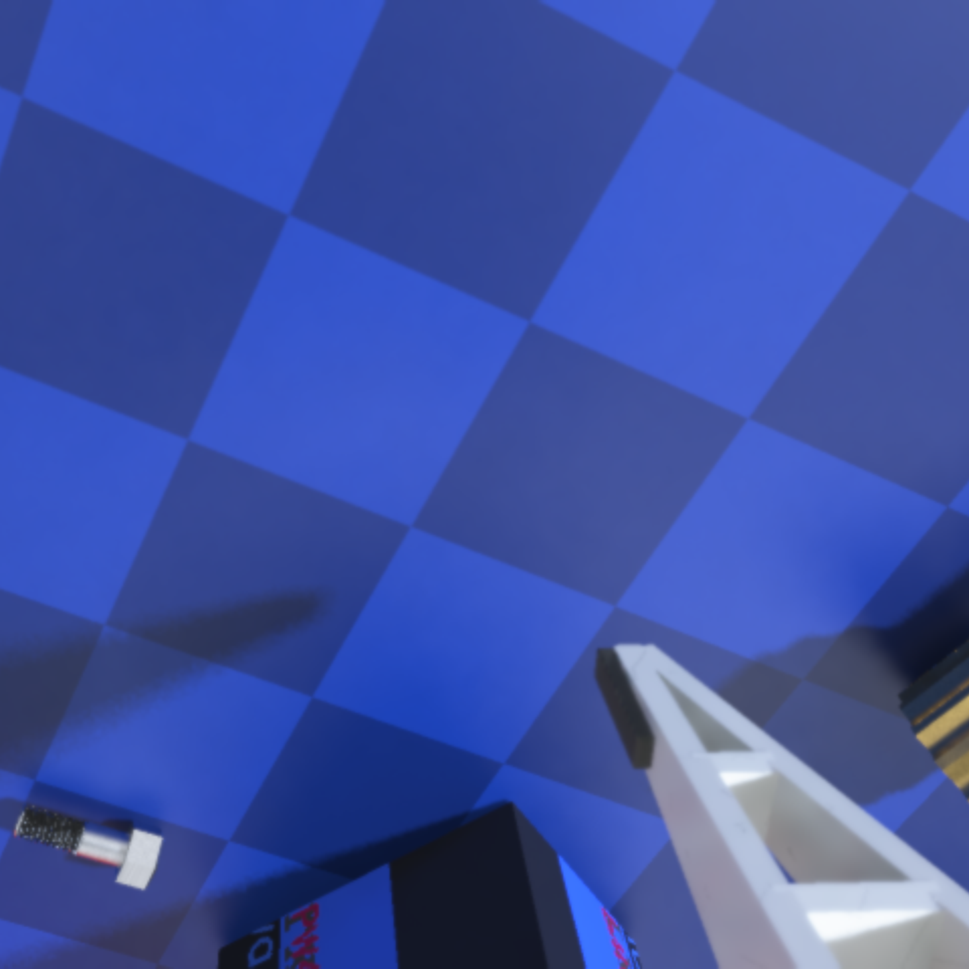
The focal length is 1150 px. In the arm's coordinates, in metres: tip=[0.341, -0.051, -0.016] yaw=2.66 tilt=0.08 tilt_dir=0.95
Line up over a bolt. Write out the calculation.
Bolt: at (97, 842)
Going straight down, the gripper lands at: (288, 516)
Offset right in the image ≈ -0.033 m
Offset up in the image ≈ -0.061 m
Image right, in the arm's axes = (cos(yaw), sin(yaw)) = (cos(2.66), sin(2.66)) = (-0.886, 0.463)
Image up, in the arm's axes = (-sin(yaw), cos(yaw)) = (-0.463, -0.886)
Move = offset right * image right + offset up * image up = -0.033 * (-0.886, 0.463) + (-0.061) * (-0.463, -0.886) = (0.057, 0.039) m
New position = tip + move = (0.341, -0.051) + (0.057, 0.039) = (0.398, -0.012) m
Length of the move = sqrt(0.057^2 + 0.039^2) = 0.069 m
Lined up to begin with (within 0.02 m)? 0.069 >= 0.02, so no
